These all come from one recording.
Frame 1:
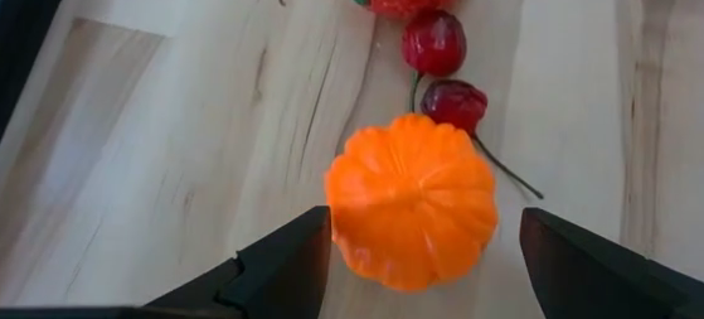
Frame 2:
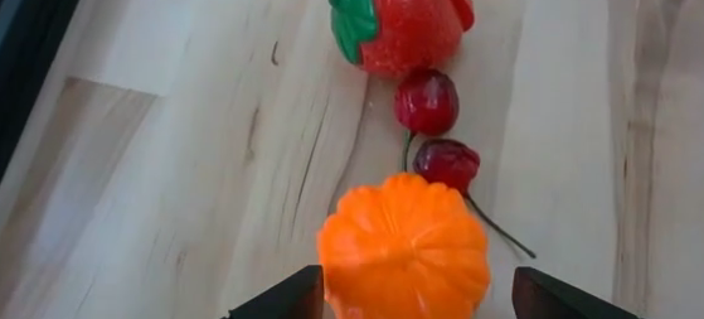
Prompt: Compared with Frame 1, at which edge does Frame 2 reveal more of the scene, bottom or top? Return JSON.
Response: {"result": "top"}

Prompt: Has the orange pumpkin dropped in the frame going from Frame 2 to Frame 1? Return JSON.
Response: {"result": "no"}

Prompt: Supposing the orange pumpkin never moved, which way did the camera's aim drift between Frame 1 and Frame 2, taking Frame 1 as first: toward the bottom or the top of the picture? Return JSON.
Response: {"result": "the top"}

